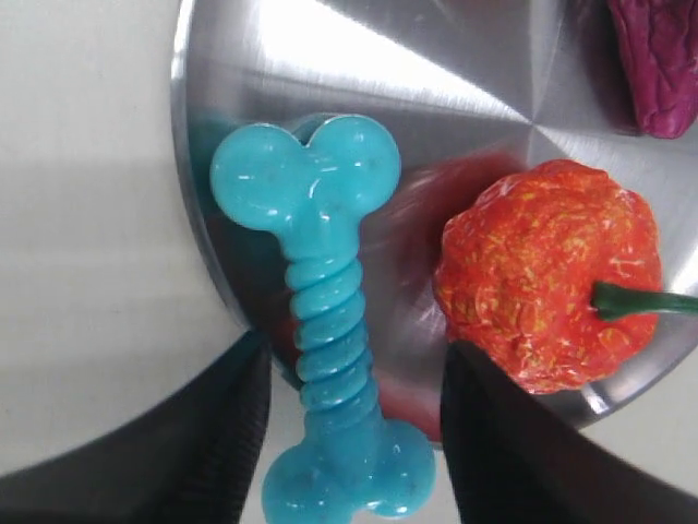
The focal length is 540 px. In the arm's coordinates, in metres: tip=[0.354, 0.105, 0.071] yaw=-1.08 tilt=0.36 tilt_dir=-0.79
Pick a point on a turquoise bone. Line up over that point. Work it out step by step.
Turquoise bone: pixel (327, 317)
Spot straight below the gripper: (295, 311)
Error right in the image ~ 0.009 m
Error up in the image ~ -0.002 m
Image right, in the arm's axes = (cos(yaw), sin(yaw)) = (cos(-1.08), sin(-1.08)) = (0.471, -0.882)
Image up, in the arm's axes = (-sin(yaw), cos(yaw)) = (0.882, 0.471)
Move = error right * image right + error up * image up = 0.009 * (0.471, -0.882) + (-0.002) * (0.882, 0.471) = (0.002, -0.009) m
New position = tip + move = (0.354, 0.105) + (0.002, -0.009) = (0.356, 0.096) m
Distance to move = sqrt(0.002**2 + (-0.009)**2) = 0.009 m
Lined up before moving (within 0.02 m)? 0.009 < 0.02, so yes
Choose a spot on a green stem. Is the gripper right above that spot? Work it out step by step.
Green stem: pixel (627, 301)
Spot straight below the gripper: (295, 311)
Error right in the image ~ 0.095 m
Error up in the image ~ 0.005 m
Image right, in the arm's axes = (cos(yaw), sin(yaw)) = (cos(-1.08), sin(-1.08)) = (0.471, -0.882)
Image up, in the arm's axes = (-sin(yaw), cos(yaw)) = (0.882, 0.471)
Move = error right * image right + error up * image up = 0.095 * (0.471, -0.882) + 0.005 * (0.882, 0.471) = (0.049, -0.081) m
New position = tip + move = (0.354, 0.105) + (0.049, -0.081) = (0.403, 0.024) m
Distance to move = sqrt(0.049**2 + (-0.081)**2) = 0.095 m
Lined up (within 0.02 m)? 0.095 >= 0.02, so no
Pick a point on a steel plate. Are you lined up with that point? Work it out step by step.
Steel plate: pixel (327, 67)
Spot straight below the gripper: (295, 311)
Error right in the image ~ 0.019 m
Error up in the image ~ 0.072 m
Image right, in the arm's axes = (cos(yaw), sin(yaw)) = (cos(-1.08), sin(-1.08)) = (0.471, -0.882)
Image up, in the arm's axes = (-sin(yaw), cos(yaw)) = (0.882, 0.471)
Move = error right * image right + error up * image up = 0.019 * (0.471, -0.882) + 0.072 * (0.882, 0.471) = (0.072, 0.017) m
New position = tip + move = (0.354, 0.105) + (0.072, 0.017) = (0.426, 0.122) m
Distance to move = sqrt(0.072**2 + 0.017**2) = 0.074 m
Lined up (within 0.02 m)? 0.074 >= 0.02, so no
